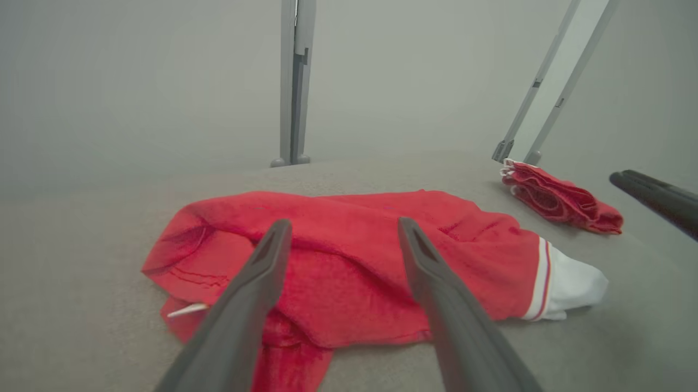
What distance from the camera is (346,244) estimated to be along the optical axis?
19.1cm

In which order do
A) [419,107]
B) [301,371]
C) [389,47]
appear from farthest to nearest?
[419,107] > [389,47] > [301,371]

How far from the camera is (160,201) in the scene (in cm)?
30.8

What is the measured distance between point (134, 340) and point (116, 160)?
51.5 centimetres

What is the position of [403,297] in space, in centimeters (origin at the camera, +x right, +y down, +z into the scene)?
(3.9, 6.4, 19.1)

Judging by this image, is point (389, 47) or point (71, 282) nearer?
point (71, 282)

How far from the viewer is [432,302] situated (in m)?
0.074

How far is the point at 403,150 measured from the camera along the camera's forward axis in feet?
3.066

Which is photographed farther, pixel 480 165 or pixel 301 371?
pixel 480 165

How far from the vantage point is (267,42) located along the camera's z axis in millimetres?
548

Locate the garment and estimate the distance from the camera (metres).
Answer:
(349, 256), 0.186 metres

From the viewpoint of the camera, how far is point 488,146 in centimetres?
117.8

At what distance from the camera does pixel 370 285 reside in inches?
7.44

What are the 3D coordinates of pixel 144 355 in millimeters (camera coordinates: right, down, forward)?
(-133, 96, 169)

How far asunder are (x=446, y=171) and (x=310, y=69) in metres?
0.401

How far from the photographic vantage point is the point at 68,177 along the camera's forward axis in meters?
0.500

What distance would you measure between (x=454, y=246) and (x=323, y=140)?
60.6 centimetres

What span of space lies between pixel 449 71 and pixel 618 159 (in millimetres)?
661
